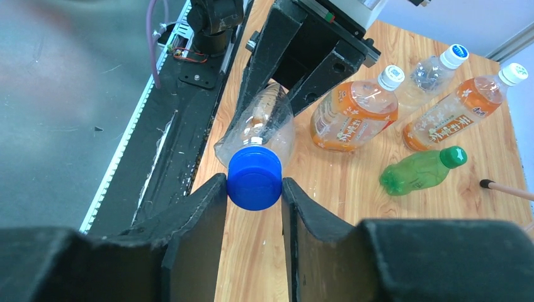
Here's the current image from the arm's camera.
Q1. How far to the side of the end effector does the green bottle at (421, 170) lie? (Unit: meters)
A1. Right: 0.257m

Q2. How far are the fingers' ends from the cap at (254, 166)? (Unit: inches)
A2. 0.6in

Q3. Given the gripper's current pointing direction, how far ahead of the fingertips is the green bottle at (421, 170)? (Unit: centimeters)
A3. 16.9cm

